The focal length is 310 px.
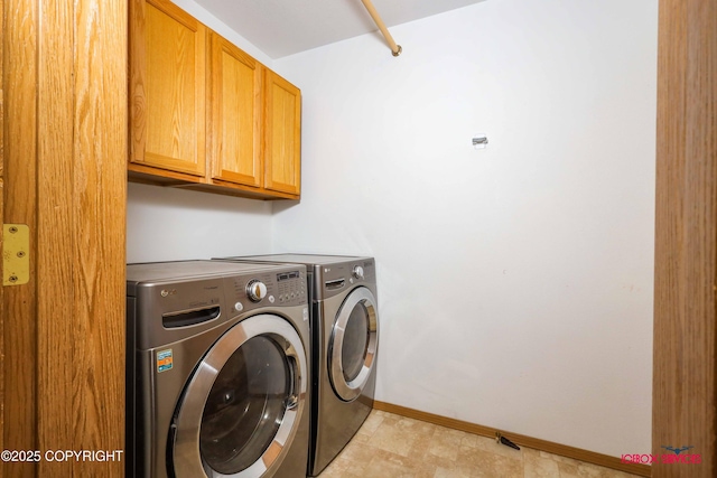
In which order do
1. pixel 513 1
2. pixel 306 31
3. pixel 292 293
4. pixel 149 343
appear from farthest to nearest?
pixel 306 31 → pixel 513 1 → pixel 292 293 → pixel 149 343

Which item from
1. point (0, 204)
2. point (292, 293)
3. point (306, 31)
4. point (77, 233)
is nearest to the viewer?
point (0, 204)

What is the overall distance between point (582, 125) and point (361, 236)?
1366 mm

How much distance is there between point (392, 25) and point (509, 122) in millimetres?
992

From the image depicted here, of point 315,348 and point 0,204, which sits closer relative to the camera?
point 0,204

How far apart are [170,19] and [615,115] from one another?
83.7 inches

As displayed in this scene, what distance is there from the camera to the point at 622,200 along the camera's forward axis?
153cm

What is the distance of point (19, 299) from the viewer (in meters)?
0.58

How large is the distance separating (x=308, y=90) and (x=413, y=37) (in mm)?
809

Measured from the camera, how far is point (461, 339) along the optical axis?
72.9 inches

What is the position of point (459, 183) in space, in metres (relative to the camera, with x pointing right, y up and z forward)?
(0.60, 0.33, 1.85)

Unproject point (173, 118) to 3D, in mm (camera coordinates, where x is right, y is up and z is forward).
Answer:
(-818, 534, 1369)

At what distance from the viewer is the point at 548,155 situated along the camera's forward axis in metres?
1.66

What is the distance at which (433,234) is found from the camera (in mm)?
1914

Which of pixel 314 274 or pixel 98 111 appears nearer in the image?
pixel 98 111

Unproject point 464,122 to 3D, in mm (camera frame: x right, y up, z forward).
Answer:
(627, 690, 1837)

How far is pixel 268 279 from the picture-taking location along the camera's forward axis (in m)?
1.20

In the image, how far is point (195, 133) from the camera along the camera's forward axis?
146 cm

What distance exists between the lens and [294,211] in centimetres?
234

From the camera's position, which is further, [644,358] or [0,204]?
[644,358]

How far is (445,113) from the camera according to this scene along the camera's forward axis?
1.88 m

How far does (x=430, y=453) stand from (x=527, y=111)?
191cm

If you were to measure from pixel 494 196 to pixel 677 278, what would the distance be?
149 cm
